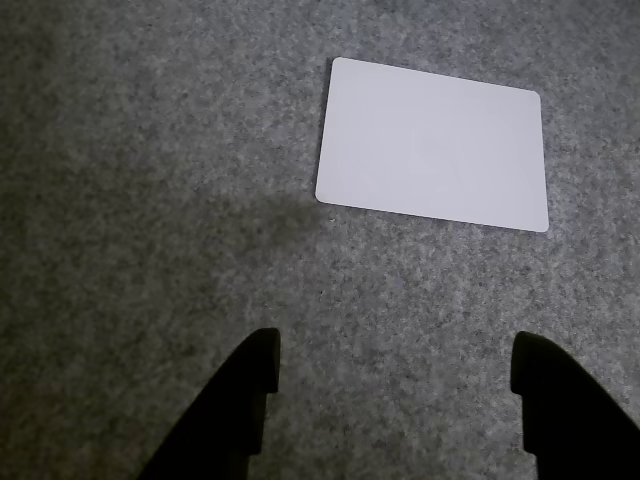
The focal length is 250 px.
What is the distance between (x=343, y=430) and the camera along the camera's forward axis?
0.620ft

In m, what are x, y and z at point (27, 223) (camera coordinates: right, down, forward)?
(-0.230, -0.013, 0.194)

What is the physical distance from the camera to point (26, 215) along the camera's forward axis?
19.5cm

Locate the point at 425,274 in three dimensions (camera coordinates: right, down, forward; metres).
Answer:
(0.095, 0.029, 0.207)

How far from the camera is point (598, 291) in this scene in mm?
212

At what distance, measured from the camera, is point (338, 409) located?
19.1 cm

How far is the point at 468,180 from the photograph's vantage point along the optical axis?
0.217 meters

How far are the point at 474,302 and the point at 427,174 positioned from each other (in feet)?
0.380

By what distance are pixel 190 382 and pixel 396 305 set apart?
0.172 metres

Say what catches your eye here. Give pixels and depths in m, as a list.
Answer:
- white card [433,145]: 0.218 m

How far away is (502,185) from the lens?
219 millimetres

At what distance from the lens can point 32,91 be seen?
205mm

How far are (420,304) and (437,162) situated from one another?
12.4 cm

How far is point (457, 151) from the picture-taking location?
0.719 feet
